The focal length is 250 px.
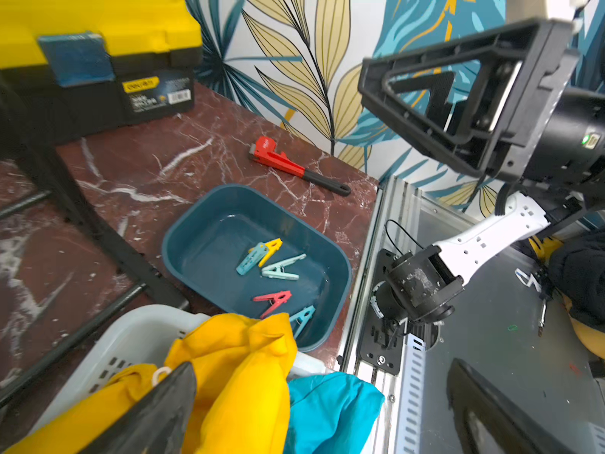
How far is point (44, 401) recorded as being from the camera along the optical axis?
0.288 metres

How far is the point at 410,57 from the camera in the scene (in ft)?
0.416

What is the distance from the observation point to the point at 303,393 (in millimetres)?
250

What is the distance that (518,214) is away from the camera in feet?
1.119

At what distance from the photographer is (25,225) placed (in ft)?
1.200

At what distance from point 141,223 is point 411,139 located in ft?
1.325

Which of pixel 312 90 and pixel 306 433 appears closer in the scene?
pixel 306 433

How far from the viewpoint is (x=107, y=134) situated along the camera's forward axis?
1.536 feet

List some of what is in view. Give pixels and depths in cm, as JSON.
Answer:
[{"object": "wrench", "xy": [293, 167], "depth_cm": 53.3}, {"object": "tray", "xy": [214, 236], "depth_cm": 41.9}, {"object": "basket", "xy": [132, 335], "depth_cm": 25.2}]

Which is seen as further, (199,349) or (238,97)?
(238,97)

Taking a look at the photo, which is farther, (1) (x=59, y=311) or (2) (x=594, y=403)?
(2) (x=594, y=403)

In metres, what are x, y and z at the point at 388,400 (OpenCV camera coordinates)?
(0.127, 0.237, 0.363)

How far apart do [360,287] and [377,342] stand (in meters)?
0.088

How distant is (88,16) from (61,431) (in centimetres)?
42.8

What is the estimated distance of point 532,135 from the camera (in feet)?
0.401

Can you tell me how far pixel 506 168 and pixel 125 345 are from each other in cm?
33.1

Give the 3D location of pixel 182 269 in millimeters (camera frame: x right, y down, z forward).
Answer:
(-168, 56, 374)

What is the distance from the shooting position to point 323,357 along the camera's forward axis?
1.229ft
